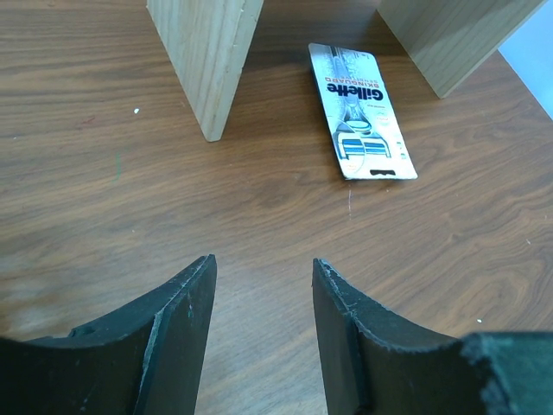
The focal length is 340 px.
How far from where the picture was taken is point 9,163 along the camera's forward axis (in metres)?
0.273

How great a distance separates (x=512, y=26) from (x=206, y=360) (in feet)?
1.695

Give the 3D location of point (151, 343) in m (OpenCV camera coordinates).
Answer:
(-0.028, 0.029, 0.072)

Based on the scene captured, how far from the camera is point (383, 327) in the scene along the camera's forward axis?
0.250ft

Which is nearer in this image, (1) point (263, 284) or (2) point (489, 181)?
(1) point (263, 284)

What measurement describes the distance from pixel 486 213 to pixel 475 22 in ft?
0.854

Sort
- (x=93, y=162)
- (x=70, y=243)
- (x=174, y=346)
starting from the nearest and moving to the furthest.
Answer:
(x=174, y=346), (x=70, y=243), (x=93, y=162)

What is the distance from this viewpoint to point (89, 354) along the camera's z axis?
1.93 inches

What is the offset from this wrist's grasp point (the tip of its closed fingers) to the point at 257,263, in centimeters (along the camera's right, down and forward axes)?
(-1.4, 2.4, 16.3)

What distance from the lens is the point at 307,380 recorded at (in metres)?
0.281

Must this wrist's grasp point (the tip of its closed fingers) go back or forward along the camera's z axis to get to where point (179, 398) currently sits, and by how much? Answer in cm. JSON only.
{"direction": "back", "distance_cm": 5.4}

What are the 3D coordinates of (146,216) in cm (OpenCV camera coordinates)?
(-11.9, 0.5, 29.3)

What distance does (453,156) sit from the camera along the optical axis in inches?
18.77

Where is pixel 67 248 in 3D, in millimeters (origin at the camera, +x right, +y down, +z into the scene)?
(-168, 30, 262)

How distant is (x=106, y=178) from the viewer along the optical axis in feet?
0.969

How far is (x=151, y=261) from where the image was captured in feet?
0.917

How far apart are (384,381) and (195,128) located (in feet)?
1.100

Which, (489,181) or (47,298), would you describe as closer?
(47,298)

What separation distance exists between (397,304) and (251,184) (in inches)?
7.62

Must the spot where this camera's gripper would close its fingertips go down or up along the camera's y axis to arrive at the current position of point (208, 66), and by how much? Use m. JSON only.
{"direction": "up", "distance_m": 0.149}

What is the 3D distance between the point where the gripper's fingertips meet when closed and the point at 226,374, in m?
0.159

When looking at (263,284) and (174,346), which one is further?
(263,284)

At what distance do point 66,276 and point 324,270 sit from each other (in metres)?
0.223

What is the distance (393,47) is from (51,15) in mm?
469

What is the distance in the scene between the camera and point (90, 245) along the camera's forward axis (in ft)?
0.882

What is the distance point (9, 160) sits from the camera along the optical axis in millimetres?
274

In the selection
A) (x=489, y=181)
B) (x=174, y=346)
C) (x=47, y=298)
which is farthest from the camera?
(x=489, y=181)
